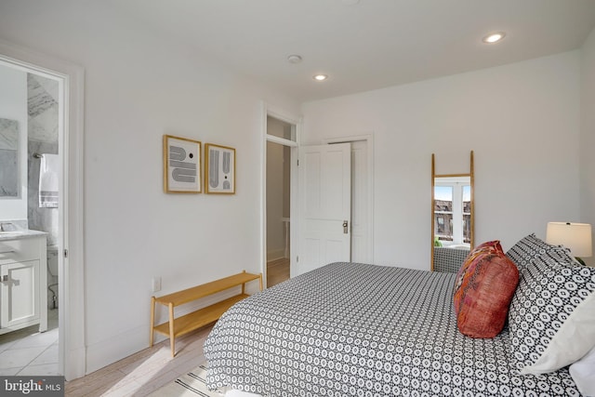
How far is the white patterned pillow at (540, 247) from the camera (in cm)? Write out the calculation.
Edge pixels: (506, 252), (575, 261)
Real span ≈ 35.8 cm
Span in the image = √((575 − 506)² + (261 − 252)²) = 70 px
Focal length ≈ 300 px
Depth = focal length × real span ÷ span in the image = 300 × 35.8 ÷ 70 = 153.4 cm
